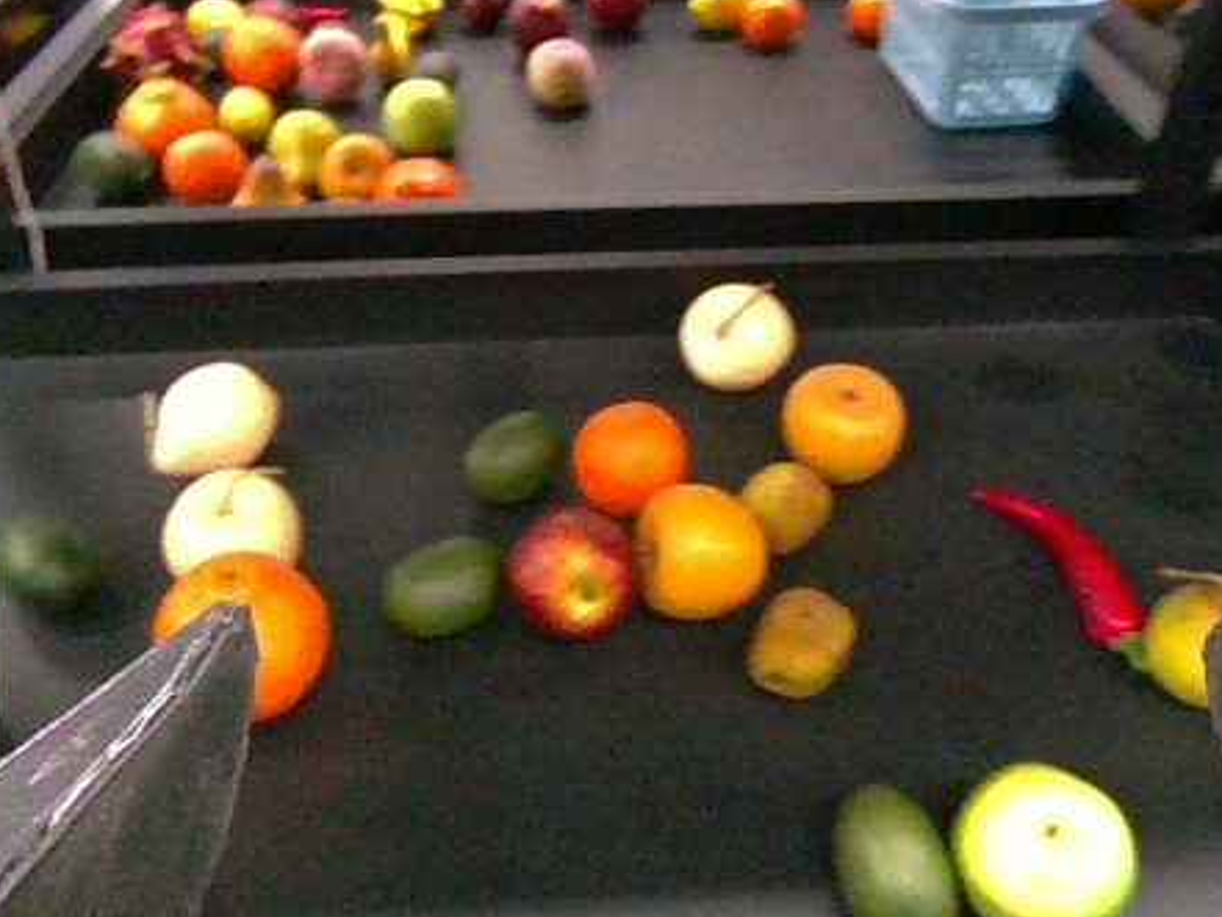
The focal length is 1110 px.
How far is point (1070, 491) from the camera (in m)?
0.836
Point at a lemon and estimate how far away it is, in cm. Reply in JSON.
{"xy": [716, 4], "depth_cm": 179.1}
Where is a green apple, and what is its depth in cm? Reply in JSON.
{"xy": [1040, 840], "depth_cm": 53.9}
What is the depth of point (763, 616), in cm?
72.6
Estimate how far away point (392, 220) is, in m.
1.076
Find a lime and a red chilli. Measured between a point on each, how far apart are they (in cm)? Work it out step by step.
Lime: at (444, 585), depth ≈ 69.7 cm
Red chilli: at (1095, 580), depth ≈ 73.5 cm
Difference across the image ≈ 42.8 cm
Depth difference = 73.5 − 69.7 = 3.8 cm
Distance = √(difference across the image² + depth difference²) = √(42.8² + 3.8²) = 43.0 cm
